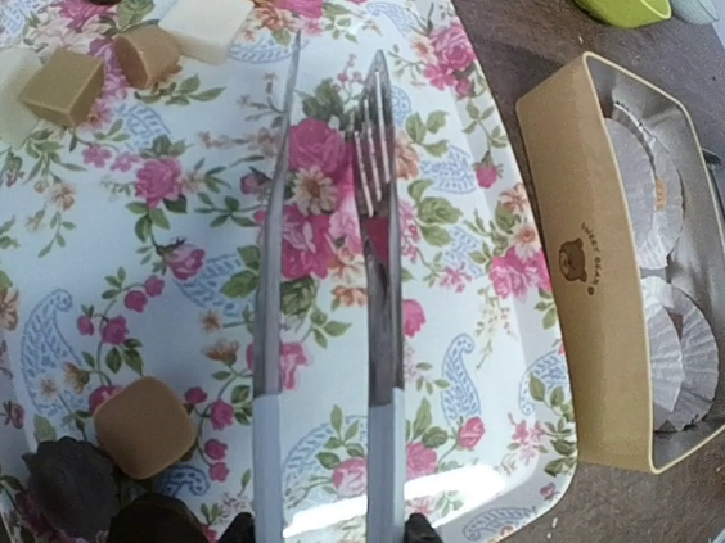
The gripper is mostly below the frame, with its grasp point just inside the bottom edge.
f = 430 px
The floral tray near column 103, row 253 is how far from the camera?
12.6 cm
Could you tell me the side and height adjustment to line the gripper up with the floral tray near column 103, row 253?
7.3 cm to the left, 5.1 cm up
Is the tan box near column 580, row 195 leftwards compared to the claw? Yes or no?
No
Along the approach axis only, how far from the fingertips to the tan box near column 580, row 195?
10.6 cm
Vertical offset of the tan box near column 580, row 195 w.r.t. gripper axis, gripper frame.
6.5 cm up
